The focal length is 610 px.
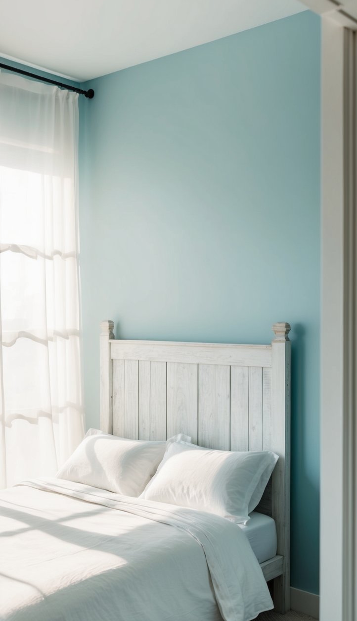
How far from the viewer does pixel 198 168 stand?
336 cm

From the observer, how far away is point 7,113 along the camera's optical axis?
3553 millimetres

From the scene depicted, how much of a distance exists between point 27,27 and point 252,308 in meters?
1.85

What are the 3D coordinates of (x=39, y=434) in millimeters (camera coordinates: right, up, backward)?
(-827, -736, -3627)

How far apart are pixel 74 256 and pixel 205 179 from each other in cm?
99

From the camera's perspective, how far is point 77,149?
3872mm

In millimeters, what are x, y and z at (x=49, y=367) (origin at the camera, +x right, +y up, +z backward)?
(-771, -338, -3643)

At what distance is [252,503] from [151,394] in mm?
937

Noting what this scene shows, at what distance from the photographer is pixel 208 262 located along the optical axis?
331 cm

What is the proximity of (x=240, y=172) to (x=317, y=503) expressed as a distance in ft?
5.51

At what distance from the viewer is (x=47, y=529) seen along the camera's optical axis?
254 cm

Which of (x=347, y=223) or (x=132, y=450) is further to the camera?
(x=132, y=450)

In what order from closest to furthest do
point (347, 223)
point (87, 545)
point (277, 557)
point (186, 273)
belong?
point (347, 223) → point (87, 545) → point (277, 557) → point (186, 273)

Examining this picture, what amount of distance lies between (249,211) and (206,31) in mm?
957

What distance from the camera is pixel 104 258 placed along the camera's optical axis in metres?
3.88

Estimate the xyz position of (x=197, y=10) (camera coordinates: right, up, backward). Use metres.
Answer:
(0.09, 1.44, -2.94)

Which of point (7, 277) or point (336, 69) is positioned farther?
point (7, 277)

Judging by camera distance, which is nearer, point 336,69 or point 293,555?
point 336,69

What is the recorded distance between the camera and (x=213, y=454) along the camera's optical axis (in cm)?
290

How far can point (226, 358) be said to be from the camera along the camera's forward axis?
3093 mm

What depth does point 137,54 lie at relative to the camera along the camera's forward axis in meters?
3.50

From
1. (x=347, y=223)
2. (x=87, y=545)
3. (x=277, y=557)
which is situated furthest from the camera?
(x=277, y=557)

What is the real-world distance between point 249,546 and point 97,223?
7.29 feet
